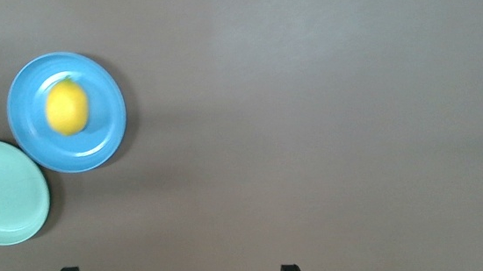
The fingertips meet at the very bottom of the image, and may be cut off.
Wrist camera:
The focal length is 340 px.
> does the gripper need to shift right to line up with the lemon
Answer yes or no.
no
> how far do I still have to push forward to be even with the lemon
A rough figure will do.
36cm
